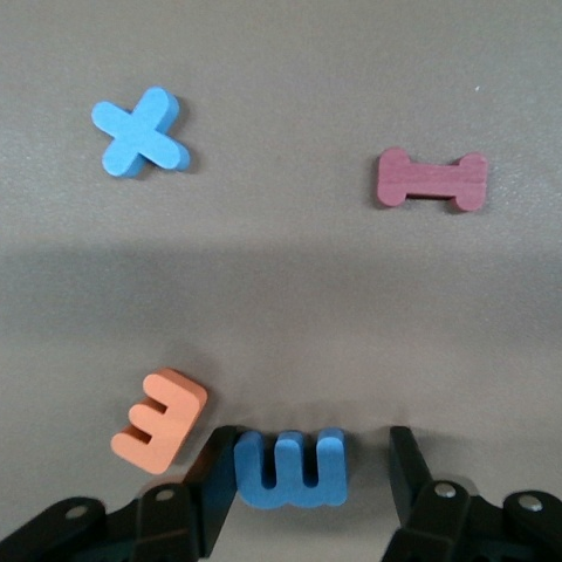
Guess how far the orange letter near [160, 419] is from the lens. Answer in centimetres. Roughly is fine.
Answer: 15 cm.
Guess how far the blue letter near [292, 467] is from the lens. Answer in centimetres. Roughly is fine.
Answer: 14 cm.
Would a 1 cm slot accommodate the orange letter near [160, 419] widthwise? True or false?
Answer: False.
